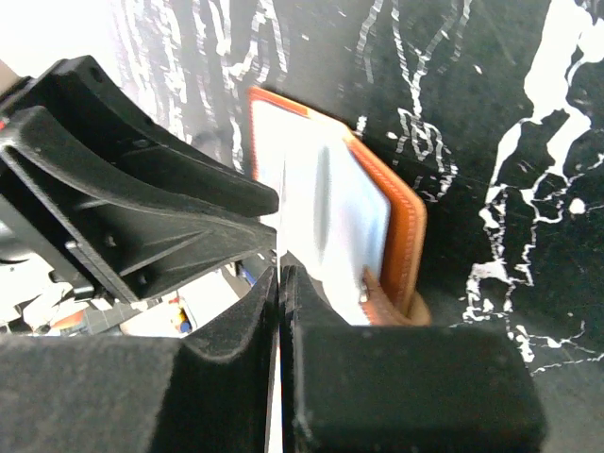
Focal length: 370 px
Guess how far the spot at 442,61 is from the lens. 4.9 in
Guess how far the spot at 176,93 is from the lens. 14.2 in
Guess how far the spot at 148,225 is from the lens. 6.9 in
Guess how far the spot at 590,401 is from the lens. 4.9 in
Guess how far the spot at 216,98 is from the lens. 11.3 in
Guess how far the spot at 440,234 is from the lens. 6.0 in
